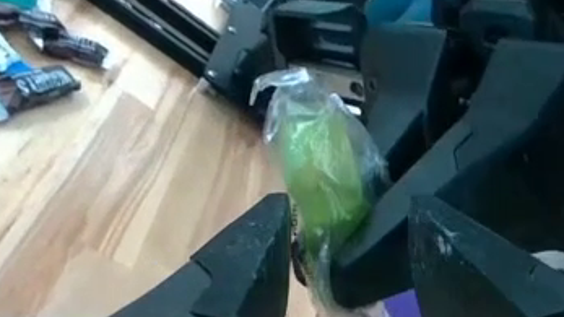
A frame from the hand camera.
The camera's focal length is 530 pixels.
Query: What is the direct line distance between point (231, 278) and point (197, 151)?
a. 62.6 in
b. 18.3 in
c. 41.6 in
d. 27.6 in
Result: b.
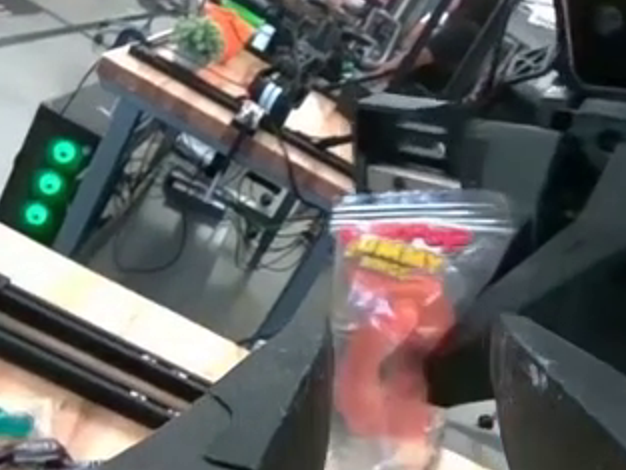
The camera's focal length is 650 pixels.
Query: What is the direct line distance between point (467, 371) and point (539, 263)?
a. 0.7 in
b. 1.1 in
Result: b.
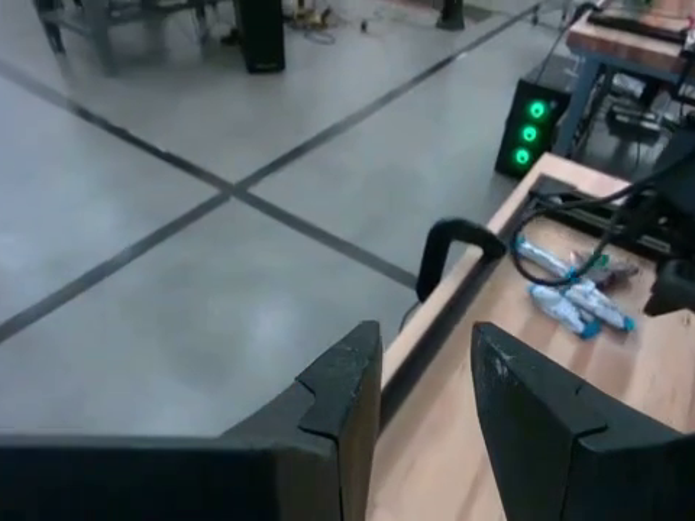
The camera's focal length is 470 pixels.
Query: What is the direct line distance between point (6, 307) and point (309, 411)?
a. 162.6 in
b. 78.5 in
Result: b.
